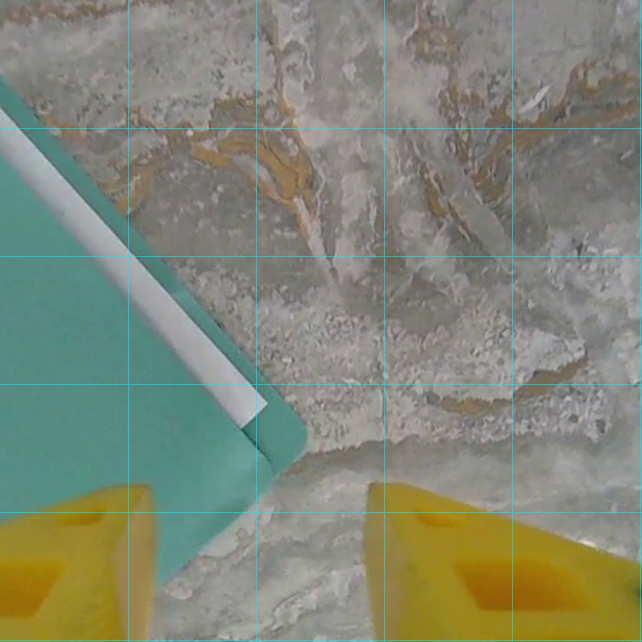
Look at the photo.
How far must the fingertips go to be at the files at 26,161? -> That's about 108 mm.
